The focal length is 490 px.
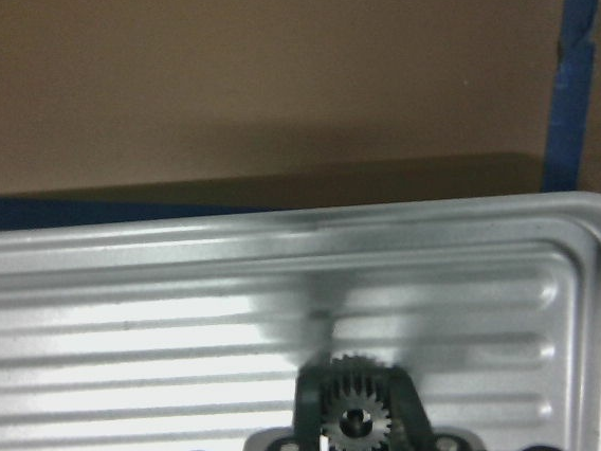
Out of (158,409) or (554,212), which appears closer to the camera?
(554,212)

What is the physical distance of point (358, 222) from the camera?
13.9cm

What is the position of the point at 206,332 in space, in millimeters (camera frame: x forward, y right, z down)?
(150, -28, 33)

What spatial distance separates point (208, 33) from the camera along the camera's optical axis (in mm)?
138

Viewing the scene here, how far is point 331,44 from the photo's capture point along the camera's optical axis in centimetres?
13.6

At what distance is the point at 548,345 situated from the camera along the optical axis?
14.1 cm

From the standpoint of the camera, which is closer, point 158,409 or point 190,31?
point 190,31

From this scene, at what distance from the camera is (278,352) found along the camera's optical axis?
0.488ft

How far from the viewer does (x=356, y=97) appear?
0.138 metres

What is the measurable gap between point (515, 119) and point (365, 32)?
0.048m

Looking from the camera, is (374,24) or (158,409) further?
(158,409)

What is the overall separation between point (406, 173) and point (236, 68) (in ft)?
0.185

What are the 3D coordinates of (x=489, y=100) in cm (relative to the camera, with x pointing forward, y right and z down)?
(13.5, 5.2, -3.5)

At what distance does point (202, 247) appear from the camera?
5.58 inches

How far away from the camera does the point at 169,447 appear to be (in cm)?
16.2

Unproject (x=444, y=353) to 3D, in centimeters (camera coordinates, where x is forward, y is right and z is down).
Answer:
(14.5, 4.3, 3.8)

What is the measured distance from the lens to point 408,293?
141mm

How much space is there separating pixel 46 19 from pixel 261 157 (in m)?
0.072

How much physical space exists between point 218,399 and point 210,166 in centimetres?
7.3

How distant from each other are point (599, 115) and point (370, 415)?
0.104 m

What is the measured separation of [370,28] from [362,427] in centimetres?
11.1
